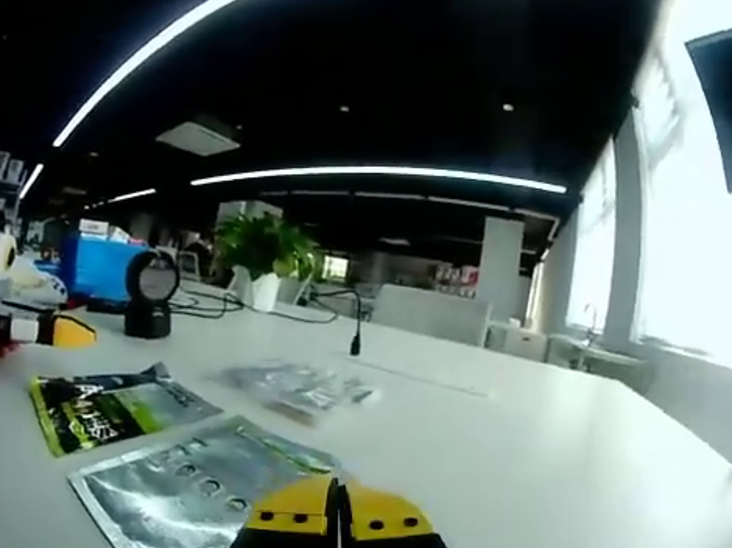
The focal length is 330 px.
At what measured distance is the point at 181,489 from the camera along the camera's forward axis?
0.14 meters

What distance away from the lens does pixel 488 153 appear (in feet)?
11.45

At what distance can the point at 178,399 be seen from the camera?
0.794ft

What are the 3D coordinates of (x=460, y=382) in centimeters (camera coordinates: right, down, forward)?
(16.0, 17.8, 51.6)

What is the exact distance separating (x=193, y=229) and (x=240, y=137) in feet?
6.96

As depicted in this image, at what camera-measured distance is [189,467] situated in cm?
15.8

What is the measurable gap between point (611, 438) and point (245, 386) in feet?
1.49

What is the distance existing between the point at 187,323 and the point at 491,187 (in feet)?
15.28

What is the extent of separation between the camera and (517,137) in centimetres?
304.0

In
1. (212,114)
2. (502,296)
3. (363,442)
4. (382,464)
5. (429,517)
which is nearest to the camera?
(429,517)

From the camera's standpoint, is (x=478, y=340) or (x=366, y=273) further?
(x=366, y=273)

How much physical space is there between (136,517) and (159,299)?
40.2cm

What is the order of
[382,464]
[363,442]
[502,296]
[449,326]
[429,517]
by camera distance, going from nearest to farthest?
1. [429,517]
2. [382,464]
3. [363,442]
4. [449,326]
5. [502,296]

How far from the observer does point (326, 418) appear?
288 millimetres

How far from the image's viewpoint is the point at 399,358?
2.033 feet

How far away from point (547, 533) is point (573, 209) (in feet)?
16.42

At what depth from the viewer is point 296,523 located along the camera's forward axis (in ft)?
0.22

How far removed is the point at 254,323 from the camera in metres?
0.73

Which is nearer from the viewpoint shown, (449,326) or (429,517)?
(429,517)

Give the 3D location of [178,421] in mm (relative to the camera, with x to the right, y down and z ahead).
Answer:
(-147, 110, 208)

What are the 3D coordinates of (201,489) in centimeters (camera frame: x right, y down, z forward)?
(-9.5, 12.1, 14.2)

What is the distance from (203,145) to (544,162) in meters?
4.34

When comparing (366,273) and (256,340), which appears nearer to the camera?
(256,340)
